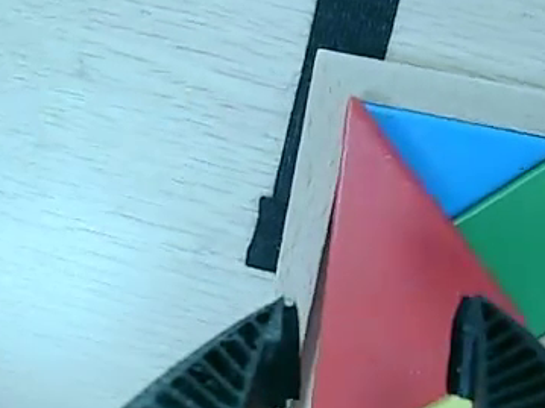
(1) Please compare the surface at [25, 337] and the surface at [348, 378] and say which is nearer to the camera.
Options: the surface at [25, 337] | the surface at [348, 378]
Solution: the surface at [348, 378]
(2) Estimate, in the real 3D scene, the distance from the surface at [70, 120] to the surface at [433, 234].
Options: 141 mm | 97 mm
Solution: 97 mm
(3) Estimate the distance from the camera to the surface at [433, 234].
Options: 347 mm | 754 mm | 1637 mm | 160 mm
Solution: 160 mm
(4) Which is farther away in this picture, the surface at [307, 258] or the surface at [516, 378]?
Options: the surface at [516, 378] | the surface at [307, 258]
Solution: the surface at [307, 258]
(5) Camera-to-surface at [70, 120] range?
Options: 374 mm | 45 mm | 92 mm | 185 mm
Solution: 185 mm
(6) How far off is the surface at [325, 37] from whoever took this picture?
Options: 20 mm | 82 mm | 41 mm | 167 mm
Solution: 167 mm
